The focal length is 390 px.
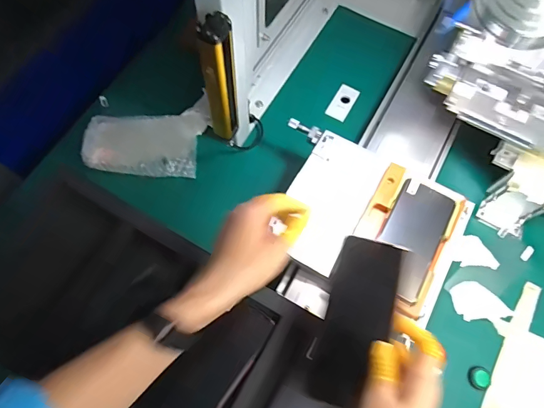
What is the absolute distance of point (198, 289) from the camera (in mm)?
321

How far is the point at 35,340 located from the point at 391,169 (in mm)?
492

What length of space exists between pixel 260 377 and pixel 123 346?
0.597 ft

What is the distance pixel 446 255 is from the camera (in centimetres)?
51.0

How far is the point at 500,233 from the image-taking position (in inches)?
24.97

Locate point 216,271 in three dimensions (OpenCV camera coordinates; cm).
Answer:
(-4.6, 5.6, 32.7)

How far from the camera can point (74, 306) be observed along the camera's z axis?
46.9 centimetres

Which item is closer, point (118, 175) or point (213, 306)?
point (213, 306)

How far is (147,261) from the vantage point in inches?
19.86

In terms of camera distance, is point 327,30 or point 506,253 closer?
point 506,253

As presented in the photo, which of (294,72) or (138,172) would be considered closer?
(138,172)

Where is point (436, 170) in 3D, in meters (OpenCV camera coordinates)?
(0.260, -0.053, 0.612)

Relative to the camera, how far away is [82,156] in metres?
0.64

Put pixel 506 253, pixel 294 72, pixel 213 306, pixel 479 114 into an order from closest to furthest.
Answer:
pixel 213 306, pixel 479 114, pixel 506 253, pixel 294 72

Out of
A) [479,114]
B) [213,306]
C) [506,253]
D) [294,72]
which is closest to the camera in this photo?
[213,306]

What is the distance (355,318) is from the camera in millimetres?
380

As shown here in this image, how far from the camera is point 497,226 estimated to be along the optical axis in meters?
0.64

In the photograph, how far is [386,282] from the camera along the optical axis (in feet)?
1.26

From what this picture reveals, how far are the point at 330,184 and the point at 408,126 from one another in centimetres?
17.3

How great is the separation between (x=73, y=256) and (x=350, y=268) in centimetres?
32.4

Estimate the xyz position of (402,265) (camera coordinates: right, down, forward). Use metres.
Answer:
(0.129, 0.061, 0.385)

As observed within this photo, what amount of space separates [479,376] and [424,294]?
198 mm

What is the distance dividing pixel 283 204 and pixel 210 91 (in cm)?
18.5
